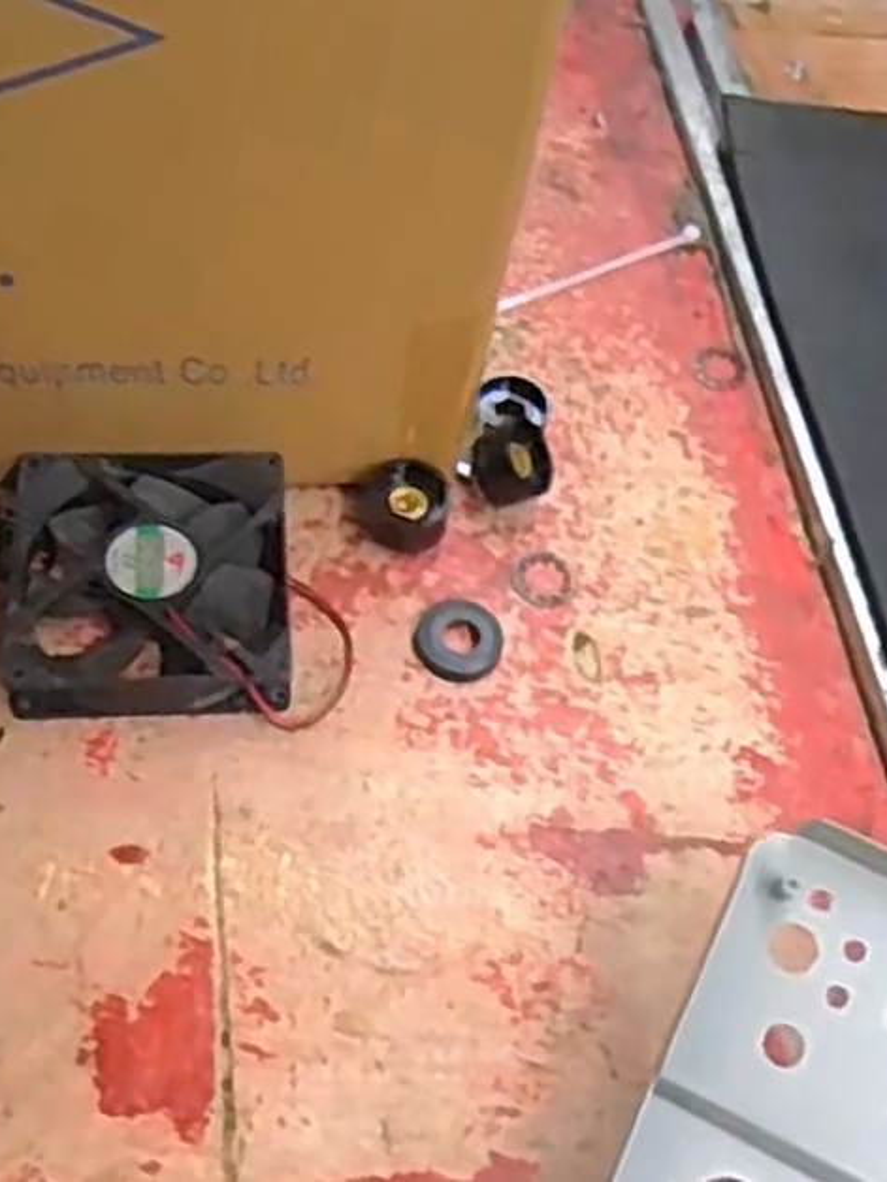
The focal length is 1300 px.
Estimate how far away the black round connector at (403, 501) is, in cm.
47.2
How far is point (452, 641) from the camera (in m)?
0.453
